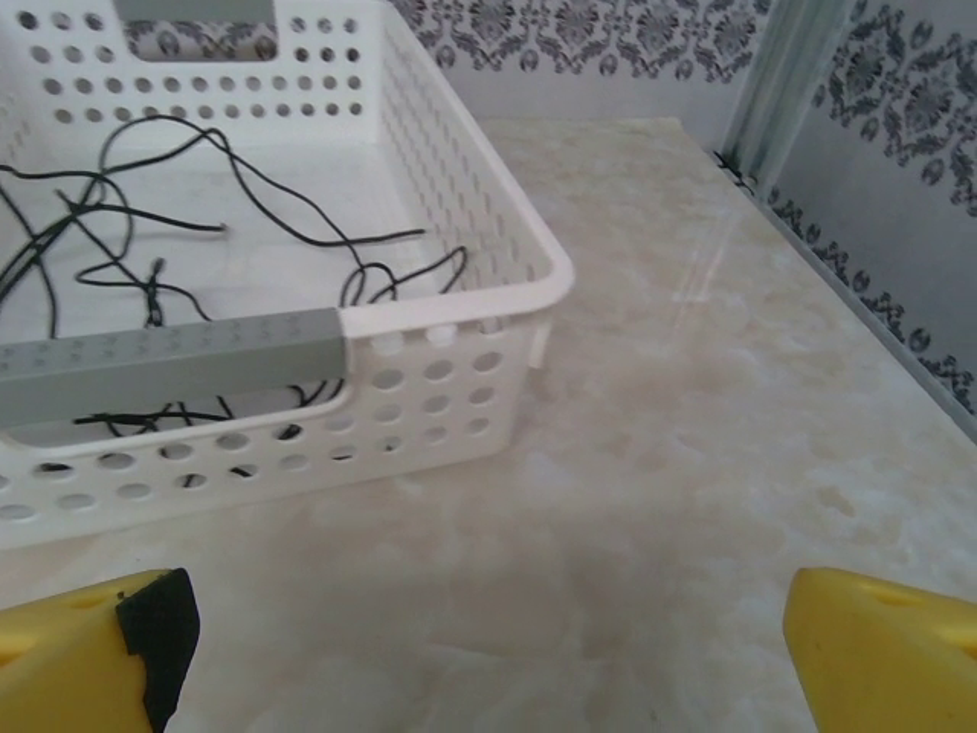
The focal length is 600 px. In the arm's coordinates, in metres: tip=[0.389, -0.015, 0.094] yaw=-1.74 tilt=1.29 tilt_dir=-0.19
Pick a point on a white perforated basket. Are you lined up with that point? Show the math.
White perforated basket: pixel (458, 382)
Spot straight below the gripper: below the image
Error right in the image ~ -0.008 m
Error up in the image ~ 0.080 m
Image right, in the arm's axes = (cos(yaw), sin(yaw)) = (cos(-1.74), sin(-1.74)) = (-0.168, -0.986)
Image up, in the arm's axes = (-sin(yaw), cos(yaw)) = (0.986, -0.168)
Move = error right * image right + error up * image up = -0.008 * (-0.168, -0.986) + 0.080 * (0.986, -0.168) = (0.080, -0.006) m
Target = tip + move = (0.389, -0.015) + (0.080, -0.006) = (0.469, -0.021) m
Distance to move = sqrt(0.080**2 + (-0.006)**2) = 0.080 m
Lined up (within 0.02 m)? 0.080 >= 0.02, so no
